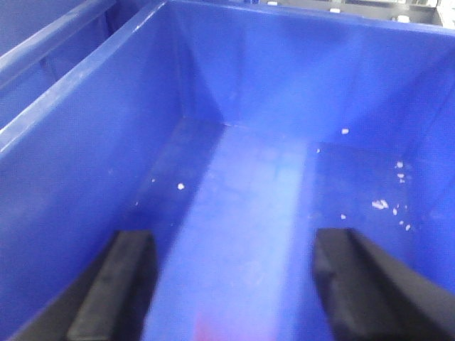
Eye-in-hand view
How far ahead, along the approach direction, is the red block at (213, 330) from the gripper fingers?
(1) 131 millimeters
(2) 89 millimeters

(1)

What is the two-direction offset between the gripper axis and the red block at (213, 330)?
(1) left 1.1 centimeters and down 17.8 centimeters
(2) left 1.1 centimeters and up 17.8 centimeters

(1)

